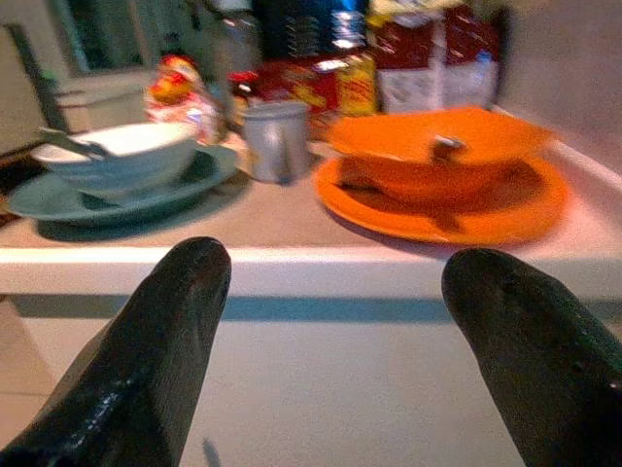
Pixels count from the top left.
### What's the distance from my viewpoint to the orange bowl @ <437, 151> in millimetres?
264 mm.

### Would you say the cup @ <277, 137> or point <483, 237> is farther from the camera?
The cup @ <277, 137>.

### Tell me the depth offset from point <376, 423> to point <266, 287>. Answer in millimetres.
-68 mm.

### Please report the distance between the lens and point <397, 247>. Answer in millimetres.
275 mm.

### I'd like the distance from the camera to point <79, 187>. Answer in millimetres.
352 mm.

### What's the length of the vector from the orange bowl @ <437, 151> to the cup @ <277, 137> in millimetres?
191 mm.

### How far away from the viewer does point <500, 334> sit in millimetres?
80 mm.

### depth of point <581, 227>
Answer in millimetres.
266 mm.

